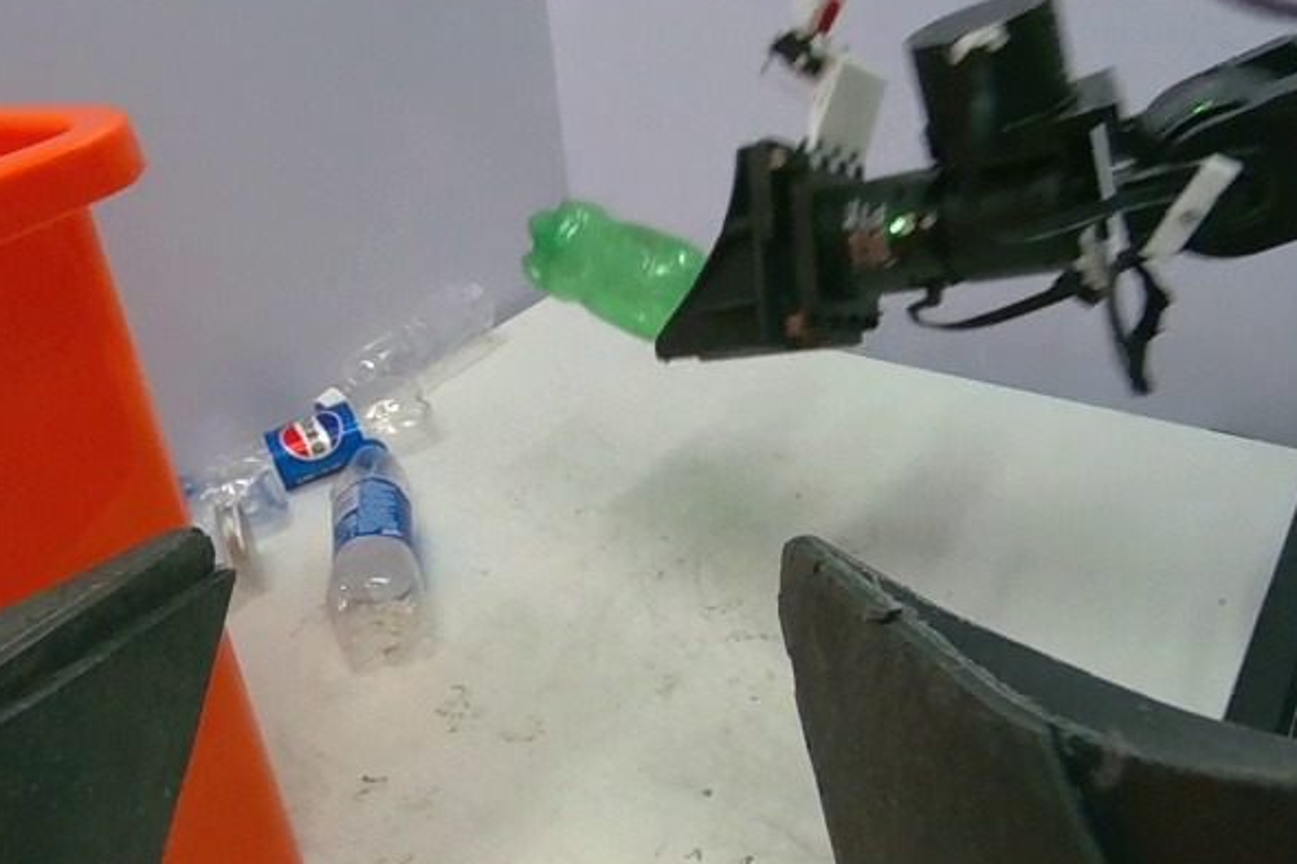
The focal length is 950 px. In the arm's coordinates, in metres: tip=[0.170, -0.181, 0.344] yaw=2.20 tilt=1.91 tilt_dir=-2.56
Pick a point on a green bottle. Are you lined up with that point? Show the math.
Green bottle: pixel (605, 264)
Spot straight below the gripper: below the picture
Offset right in the picture ≈ 0.034 m
Offset up in the picture ≈ 0.411 m
Picture right, in the arm's axes = (cos(yaw), sin(yaw)) = (cos(2.20), sin(2.20)) = (-0.589, 0.808)
Picture up, in the arm's axes = (-sin(yaw), cos(yaw)) = (-0.808, -0.589)
Move = offset right * picture right + offset up * picture up = 0.034 * (-0.589, 0.808) + 0.411 * (-0.808, -0.589) = (-0.352, -0.215) m
New position = tip + move = (0.170, -0.181) + (-0.352, -0.215) = (-0.182, -0.396) m
Distance to move = sqrt((-0.352)^2 + (-0.215)^2) = 0.412 m
Lined up (within 0.02 m)? 0.412 >= 0.02, so no
